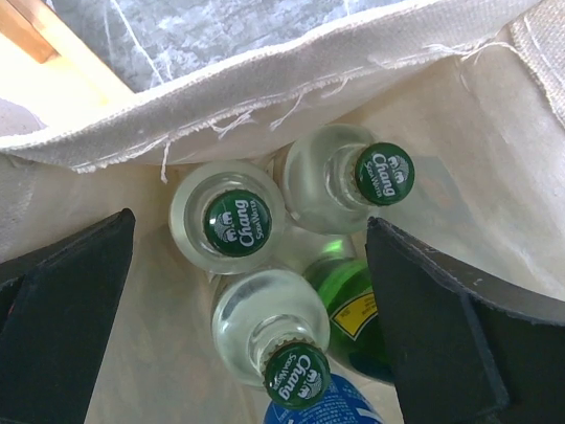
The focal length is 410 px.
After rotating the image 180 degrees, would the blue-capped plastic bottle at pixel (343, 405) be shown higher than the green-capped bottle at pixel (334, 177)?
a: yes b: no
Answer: a
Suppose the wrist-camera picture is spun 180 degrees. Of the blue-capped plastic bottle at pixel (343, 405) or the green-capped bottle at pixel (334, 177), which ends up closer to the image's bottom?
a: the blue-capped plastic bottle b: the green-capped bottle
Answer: b
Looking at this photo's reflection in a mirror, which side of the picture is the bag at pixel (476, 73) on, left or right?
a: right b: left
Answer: b
